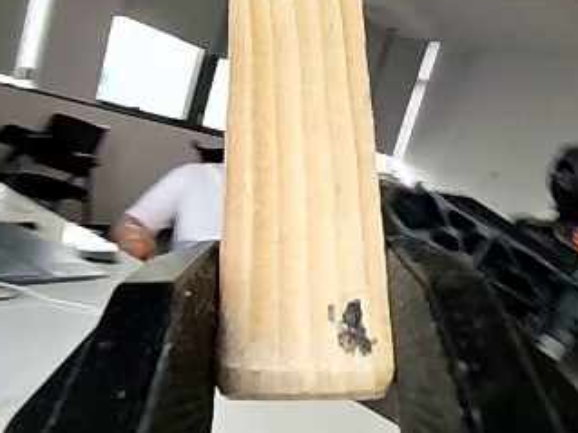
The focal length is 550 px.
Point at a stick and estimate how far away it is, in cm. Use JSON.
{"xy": [303, 269], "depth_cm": 9.3}
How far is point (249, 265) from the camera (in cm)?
9.4
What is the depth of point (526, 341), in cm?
6.4
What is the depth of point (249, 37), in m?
0.11
